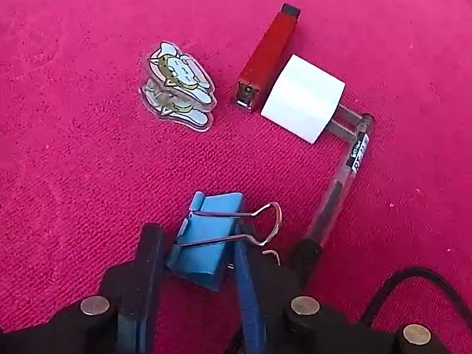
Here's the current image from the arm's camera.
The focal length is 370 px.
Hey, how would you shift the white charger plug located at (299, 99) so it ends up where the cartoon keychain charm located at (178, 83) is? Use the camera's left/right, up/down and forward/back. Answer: 5.1 centimetres to the left; 0.6 centimetres up; 0.1 centimetres forward
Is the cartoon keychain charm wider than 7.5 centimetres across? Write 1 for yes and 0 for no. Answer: 0
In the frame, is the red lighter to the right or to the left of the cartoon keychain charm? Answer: Right
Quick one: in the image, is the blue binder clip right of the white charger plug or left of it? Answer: Left
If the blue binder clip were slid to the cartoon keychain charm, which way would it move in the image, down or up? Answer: Up
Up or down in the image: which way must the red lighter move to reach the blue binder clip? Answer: Down
